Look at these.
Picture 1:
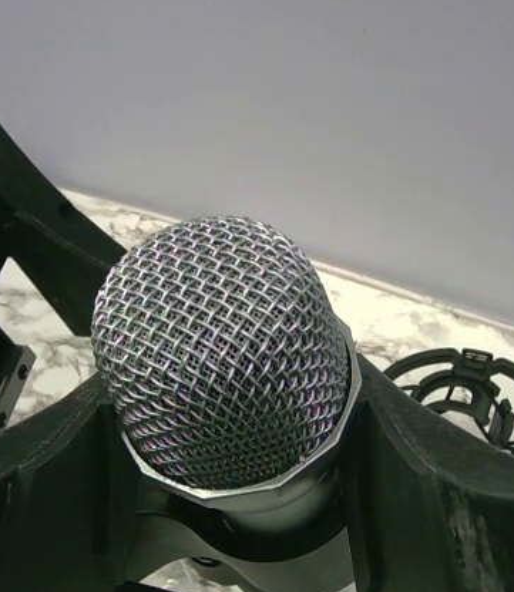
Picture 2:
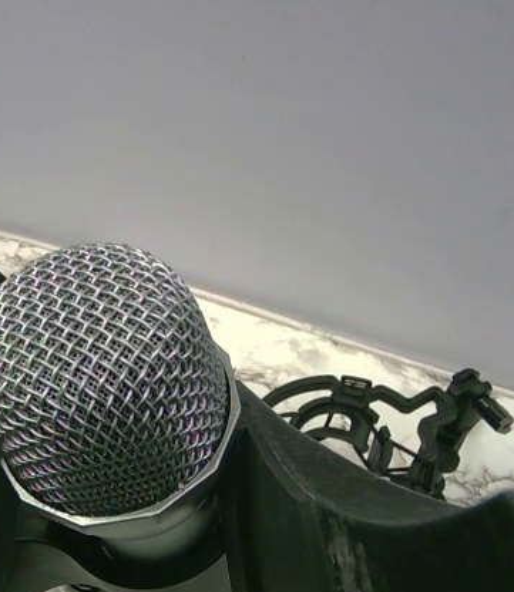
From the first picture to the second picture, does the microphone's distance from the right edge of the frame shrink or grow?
Grow
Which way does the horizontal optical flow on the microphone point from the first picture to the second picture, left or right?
Left
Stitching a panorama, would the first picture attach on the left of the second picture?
Yes
